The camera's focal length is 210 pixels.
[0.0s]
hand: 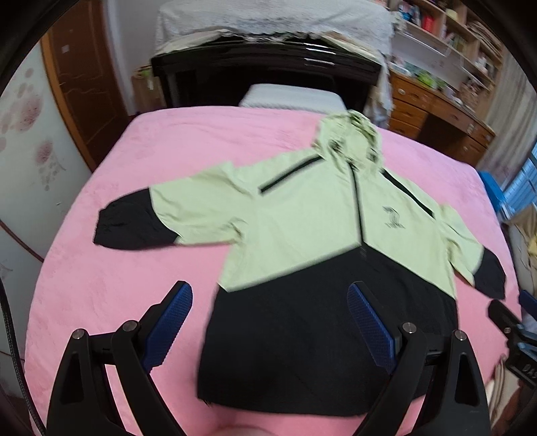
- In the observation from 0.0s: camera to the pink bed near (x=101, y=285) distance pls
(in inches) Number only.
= 13.7
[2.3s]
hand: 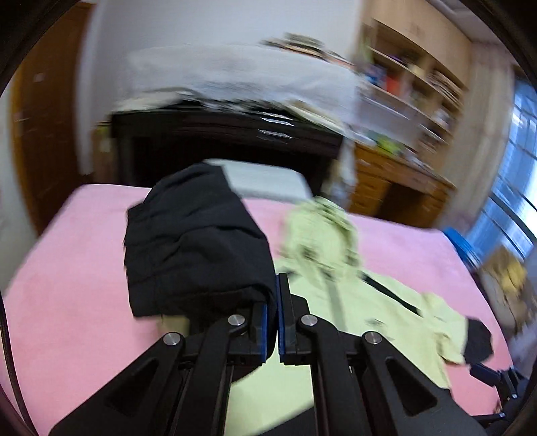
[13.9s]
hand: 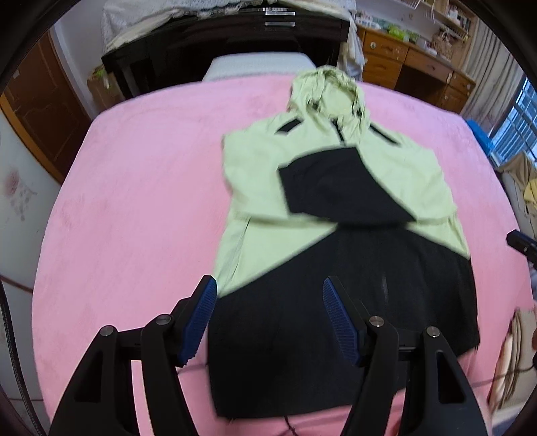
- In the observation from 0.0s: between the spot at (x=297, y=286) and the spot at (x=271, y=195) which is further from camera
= spot at (x=271, y=195)
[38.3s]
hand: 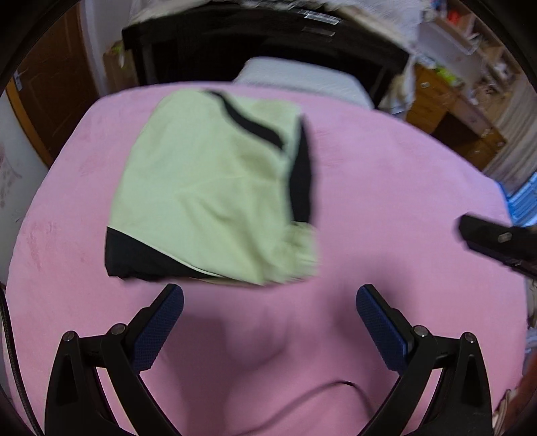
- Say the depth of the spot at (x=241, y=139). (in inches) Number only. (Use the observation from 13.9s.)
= 15.9
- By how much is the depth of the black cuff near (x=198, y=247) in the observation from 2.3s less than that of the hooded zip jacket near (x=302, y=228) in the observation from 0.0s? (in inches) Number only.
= 12.7
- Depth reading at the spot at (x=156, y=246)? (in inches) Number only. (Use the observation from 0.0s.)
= 15.8
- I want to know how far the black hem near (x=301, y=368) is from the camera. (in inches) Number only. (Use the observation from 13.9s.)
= 9.3
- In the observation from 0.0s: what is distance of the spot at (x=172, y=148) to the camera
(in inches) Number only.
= 23.1
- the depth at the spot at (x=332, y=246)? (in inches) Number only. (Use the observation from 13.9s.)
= 12.3
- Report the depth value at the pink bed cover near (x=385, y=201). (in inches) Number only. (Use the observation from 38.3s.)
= 11.4
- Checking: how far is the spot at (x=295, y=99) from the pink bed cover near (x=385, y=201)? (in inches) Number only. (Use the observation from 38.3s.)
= 11.9
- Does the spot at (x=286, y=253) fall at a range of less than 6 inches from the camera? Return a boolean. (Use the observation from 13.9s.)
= false
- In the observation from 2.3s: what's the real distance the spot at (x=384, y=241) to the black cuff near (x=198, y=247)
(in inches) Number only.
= 23.5
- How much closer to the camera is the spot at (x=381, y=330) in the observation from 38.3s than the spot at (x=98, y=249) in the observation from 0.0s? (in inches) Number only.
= 12.5
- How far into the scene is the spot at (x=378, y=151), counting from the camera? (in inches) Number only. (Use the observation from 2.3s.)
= 43.8
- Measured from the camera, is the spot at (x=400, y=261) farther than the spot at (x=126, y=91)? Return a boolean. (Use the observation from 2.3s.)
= false
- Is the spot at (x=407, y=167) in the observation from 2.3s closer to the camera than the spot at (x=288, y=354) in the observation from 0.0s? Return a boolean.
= false
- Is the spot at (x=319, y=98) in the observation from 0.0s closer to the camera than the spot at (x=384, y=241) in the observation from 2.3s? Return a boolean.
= false
